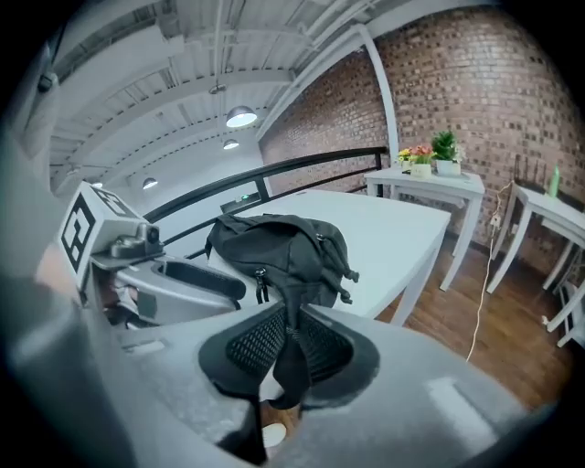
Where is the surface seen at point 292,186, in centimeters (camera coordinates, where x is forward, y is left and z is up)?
(430.1, 8.3, 161.9)

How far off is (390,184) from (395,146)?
0.83 metres

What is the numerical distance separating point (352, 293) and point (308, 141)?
3260 millimetres

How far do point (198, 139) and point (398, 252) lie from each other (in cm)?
658.4

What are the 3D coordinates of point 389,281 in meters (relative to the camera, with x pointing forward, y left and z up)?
(0.169, -0.135, -0.063)

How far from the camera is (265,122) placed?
3.52 metres

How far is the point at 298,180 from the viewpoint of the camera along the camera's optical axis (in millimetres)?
3774

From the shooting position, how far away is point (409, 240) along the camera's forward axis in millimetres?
227

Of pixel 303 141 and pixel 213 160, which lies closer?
pixel 303 141

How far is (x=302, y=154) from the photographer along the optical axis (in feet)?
10.06

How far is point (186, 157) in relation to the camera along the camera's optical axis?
13.848 feet

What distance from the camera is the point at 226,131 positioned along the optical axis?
4.45 m

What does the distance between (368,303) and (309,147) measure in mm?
3276

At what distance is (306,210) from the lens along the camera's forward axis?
522 millimetres

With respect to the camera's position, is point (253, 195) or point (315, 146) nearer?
point (315, 146)

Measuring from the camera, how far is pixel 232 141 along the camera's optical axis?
3.78 m

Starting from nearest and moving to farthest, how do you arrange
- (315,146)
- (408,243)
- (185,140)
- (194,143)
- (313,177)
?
1. (408,243)
2. (315,146)
3. (313,177)
4. (185,140)
5. (194,143)

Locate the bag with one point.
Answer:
(273, 241)
